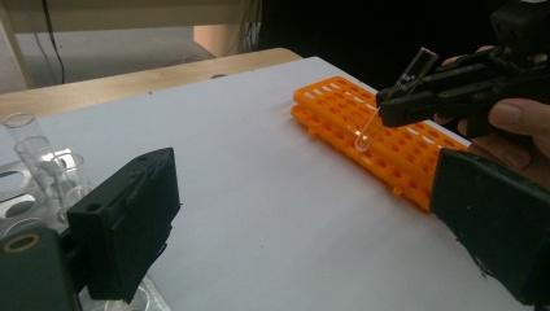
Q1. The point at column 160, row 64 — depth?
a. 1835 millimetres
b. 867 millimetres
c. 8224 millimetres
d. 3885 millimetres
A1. a

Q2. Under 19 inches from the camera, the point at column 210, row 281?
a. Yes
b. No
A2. a

